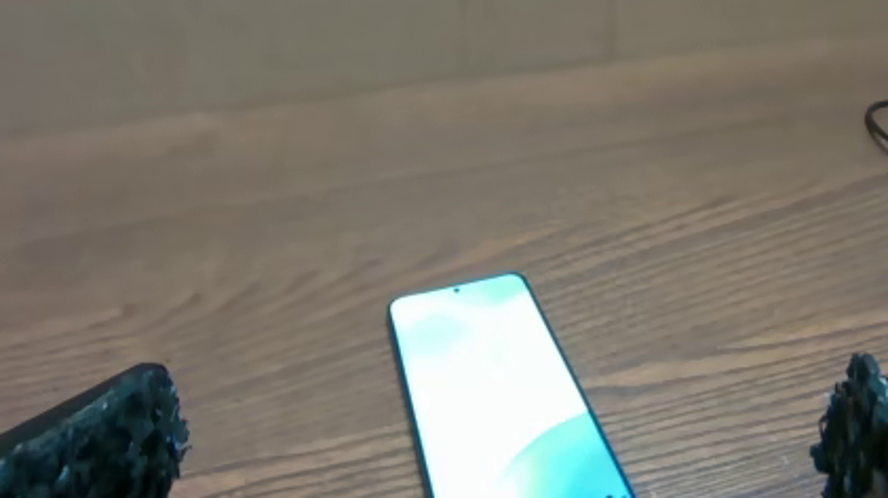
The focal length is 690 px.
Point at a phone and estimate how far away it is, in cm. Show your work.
Position in the image: (526, 480)
Edges: (418, 440), (586, 402)
Span in the image = sqrt((586 - 418)^2 + (440 - 402)^2) = 172 px
Actual span: about 7.3 cm
Depth = focal length * actual span / span in the image = 690 * 7.3 / 172 = 29.3 cm
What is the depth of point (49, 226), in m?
0.436
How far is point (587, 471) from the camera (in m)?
0.269
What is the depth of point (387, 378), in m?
0.323
